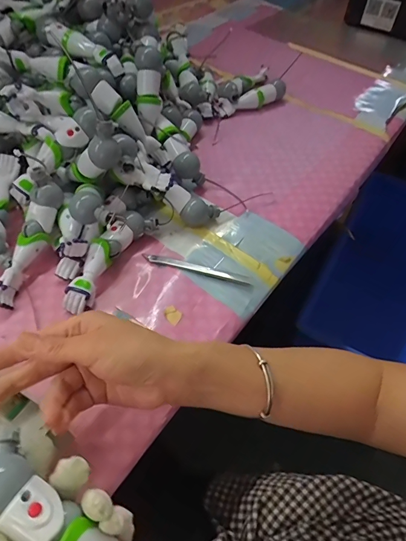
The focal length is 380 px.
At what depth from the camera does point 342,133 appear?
637 mm

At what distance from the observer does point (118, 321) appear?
292 millimetres

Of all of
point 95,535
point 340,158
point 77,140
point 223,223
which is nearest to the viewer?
point 95,535

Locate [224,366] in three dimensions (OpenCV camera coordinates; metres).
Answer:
(0.017, 0.076, 0.295)

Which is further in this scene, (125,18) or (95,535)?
(125,18)

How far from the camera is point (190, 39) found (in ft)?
2.846

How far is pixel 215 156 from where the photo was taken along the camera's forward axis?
59.8 cm

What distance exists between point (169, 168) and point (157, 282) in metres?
0.180

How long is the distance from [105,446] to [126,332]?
0.399 ft

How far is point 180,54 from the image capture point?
2.167 ft

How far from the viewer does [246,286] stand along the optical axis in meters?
0.444

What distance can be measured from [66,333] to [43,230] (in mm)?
189

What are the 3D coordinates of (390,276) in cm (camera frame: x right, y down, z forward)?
(52.6, 1.6, 105.5)

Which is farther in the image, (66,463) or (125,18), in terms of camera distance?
(125,18)

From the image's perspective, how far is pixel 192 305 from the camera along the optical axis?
1.389ft

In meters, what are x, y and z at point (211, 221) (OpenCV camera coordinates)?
(0.011, -0.065, 0.495)

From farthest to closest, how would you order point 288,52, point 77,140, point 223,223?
point 288,52, point 223,223, point 77,140

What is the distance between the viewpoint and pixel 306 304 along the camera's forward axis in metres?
1.236

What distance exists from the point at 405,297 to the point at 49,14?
1.074m

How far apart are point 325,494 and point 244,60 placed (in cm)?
89.1

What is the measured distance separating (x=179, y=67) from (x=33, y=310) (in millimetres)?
497

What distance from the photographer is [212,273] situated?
44.5 cm

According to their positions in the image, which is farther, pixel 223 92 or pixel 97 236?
pixel 223 92
